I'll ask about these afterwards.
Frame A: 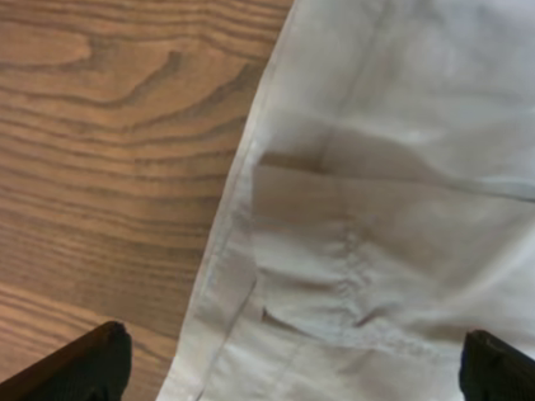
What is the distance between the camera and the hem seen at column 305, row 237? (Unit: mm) 159
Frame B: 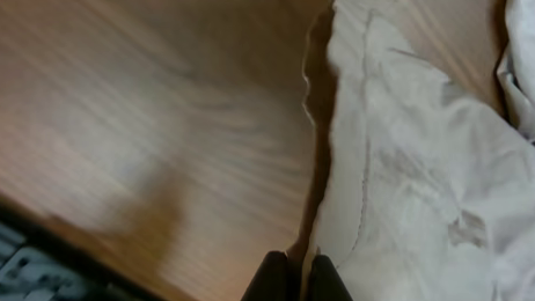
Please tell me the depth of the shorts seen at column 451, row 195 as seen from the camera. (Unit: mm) 315
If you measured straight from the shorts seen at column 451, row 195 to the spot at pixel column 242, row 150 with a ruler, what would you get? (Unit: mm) 185
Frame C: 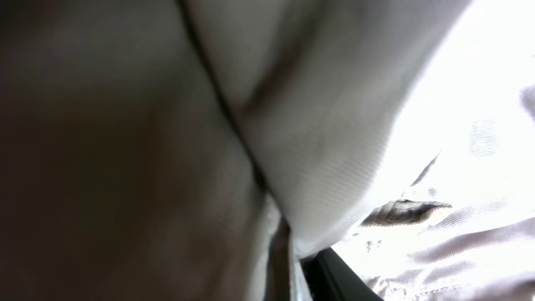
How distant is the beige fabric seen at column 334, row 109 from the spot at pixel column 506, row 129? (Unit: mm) 119
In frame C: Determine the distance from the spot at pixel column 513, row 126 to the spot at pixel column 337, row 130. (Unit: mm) 122
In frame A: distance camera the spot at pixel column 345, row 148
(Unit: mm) 147
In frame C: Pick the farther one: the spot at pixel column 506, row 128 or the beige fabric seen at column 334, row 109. spot at pixel column 506, row 128
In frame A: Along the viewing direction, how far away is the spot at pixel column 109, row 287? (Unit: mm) 195
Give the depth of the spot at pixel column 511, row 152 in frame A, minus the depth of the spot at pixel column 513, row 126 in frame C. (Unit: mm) -24
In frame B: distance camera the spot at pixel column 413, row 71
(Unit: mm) 300
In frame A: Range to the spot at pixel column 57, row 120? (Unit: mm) 183
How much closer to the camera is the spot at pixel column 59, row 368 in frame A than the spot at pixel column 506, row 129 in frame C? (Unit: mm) 81
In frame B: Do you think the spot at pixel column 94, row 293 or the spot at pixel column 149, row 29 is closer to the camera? spot at pixel column 149, row 29
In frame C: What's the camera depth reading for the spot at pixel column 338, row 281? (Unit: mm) 63
